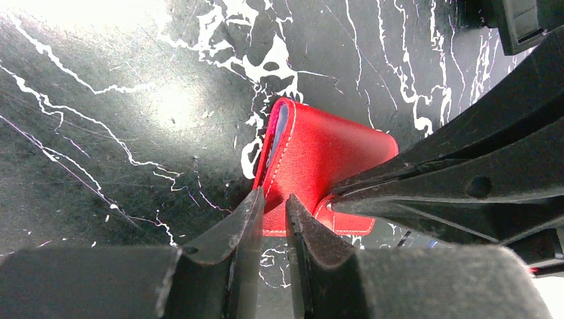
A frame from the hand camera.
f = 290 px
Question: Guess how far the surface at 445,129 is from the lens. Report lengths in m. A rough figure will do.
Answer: 0.12

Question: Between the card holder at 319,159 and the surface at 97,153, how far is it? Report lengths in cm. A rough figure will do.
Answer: 11

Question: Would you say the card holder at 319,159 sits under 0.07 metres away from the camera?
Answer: no

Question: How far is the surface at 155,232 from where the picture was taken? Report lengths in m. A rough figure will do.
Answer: 0.13

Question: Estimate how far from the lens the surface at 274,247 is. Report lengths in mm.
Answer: 185

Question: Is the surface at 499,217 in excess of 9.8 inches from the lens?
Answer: no

